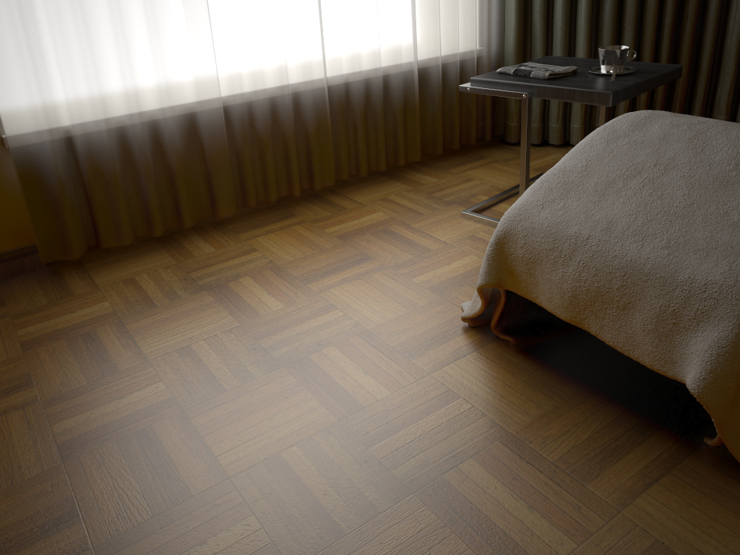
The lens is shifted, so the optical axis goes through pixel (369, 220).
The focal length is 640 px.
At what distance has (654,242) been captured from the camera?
4.09 feet

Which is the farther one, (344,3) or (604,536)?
(344,3)

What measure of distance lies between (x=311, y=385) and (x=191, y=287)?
0.68 meters

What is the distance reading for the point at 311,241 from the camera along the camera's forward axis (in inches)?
89.9

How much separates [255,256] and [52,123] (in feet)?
2.53

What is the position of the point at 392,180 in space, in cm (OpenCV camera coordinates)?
(10, -18, 284)

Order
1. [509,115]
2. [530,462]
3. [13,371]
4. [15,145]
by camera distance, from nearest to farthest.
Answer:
[530,462] < [13,371] < [15,145] < [509,115]

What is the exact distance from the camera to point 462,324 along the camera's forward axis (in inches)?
67.5

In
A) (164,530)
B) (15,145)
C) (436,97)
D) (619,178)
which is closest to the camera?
(164,530)

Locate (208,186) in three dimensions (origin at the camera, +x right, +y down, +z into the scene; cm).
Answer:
(-61, -13, 242)

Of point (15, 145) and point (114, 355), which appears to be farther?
point (15, 145)

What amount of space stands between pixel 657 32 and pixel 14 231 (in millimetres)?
2798

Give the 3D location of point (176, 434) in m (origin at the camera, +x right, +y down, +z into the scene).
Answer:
(-0.42, 0.47, 1.39)

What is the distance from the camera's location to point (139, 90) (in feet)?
7.09

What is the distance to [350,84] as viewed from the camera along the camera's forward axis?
105 inches

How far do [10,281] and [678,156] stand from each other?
6.75 feet

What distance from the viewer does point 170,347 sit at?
1706mm

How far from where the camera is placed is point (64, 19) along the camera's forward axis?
197 centimetres

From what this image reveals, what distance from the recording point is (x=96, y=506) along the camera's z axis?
1.22m

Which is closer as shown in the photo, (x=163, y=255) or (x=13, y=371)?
(x=13, y=371)

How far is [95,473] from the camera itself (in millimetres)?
1296

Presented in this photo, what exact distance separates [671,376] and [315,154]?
173 cm

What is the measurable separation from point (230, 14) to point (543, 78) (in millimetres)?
1107
